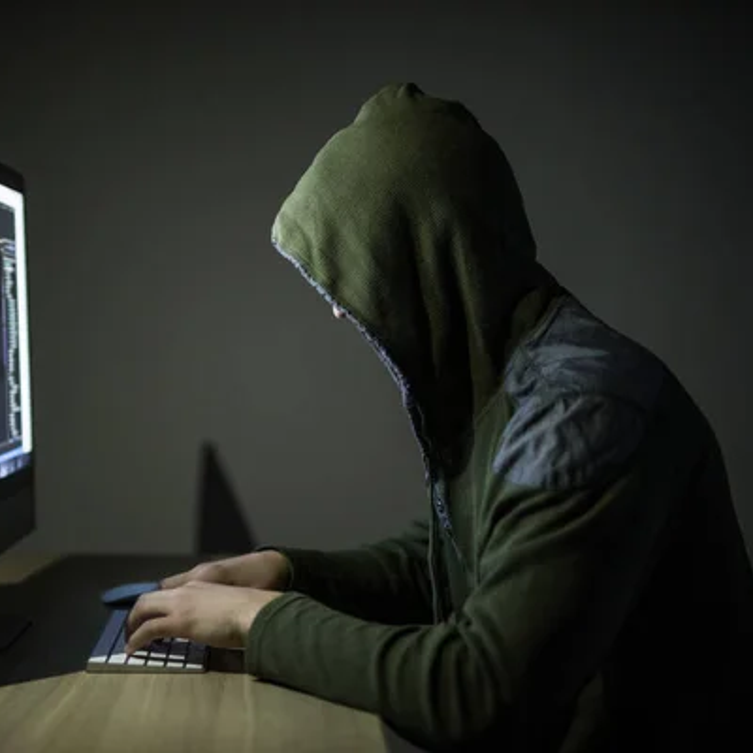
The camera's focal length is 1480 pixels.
**1.1 m of clearance, enough for the person in hoodie?
A. Yes
B. No**
A

